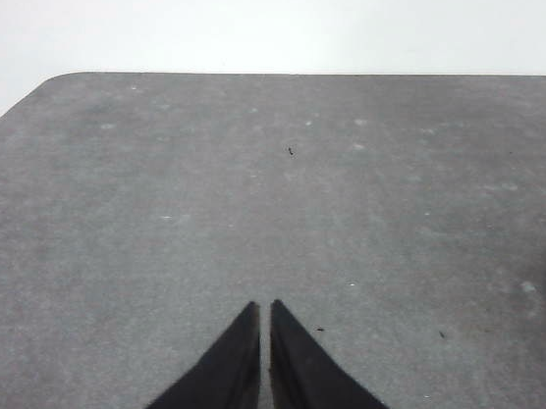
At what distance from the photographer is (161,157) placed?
0.46 m

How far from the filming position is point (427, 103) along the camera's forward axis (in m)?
0.61

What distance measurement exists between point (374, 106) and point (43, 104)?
433 mm

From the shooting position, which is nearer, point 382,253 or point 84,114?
point 382,253

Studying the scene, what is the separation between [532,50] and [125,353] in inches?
29.27

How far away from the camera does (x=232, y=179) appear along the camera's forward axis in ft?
1.39

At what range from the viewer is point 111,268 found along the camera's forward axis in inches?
12.29

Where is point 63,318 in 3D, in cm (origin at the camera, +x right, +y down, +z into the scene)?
(-12.9, 7.0, 27.3)

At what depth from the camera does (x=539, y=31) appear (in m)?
0.69

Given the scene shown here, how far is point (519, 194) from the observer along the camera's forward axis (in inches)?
16.19

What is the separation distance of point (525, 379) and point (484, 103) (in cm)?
46.1

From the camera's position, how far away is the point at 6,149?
46.7 cm

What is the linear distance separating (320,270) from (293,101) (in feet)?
1.15

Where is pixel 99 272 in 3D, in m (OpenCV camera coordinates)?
(-0.121, 0.047, 0.309)

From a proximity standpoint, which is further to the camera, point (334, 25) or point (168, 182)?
point (334, 25)

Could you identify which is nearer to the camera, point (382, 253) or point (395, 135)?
point (382, 253)

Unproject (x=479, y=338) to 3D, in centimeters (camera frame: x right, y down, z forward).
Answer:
(12.2, 8.0, 26.6)

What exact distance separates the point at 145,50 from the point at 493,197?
1.741 feet

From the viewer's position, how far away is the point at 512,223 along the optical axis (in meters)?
0.37

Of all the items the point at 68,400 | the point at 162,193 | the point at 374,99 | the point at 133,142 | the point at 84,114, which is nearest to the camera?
the point at 68,400

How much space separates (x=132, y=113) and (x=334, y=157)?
0.873 ft

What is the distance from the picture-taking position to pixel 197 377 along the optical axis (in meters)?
0.08

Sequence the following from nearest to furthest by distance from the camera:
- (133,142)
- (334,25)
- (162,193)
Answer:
(162,193) → (133,142) → (334,25)
